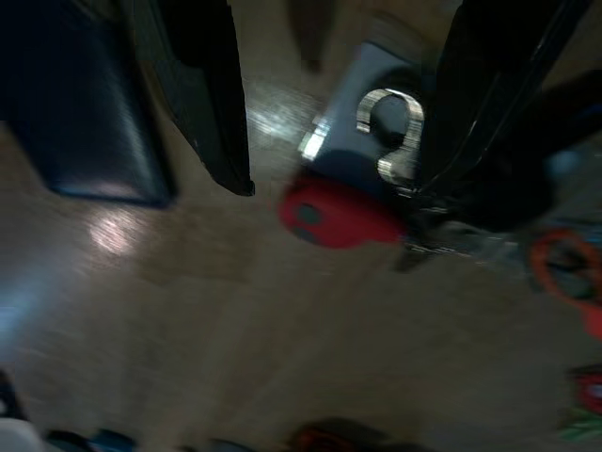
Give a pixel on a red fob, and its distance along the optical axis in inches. (339,214), 6.0 inches
